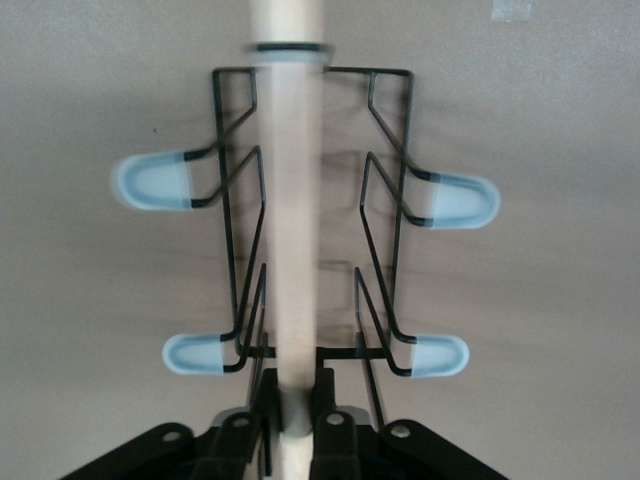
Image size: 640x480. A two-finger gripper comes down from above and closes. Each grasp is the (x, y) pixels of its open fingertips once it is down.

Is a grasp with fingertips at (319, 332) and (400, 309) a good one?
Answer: No

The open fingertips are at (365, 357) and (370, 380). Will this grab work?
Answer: No

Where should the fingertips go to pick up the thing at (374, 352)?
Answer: [[336, 364], [412, 336]]

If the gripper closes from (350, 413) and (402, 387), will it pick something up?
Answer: Yes

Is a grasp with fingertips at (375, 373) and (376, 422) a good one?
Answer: Yes

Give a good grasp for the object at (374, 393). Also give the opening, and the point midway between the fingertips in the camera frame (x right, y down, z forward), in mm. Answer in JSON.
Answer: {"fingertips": [[359, 402], [391, 395]], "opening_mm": 30, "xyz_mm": [48, 142, 355]}

